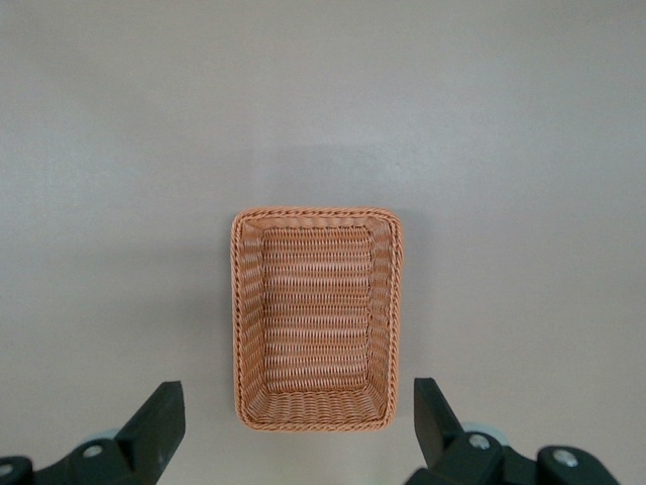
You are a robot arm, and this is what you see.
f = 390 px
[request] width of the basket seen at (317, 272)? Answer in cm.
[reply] 24.0 cm
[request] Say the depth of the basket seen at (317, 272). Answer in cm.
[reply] 61.5 cm
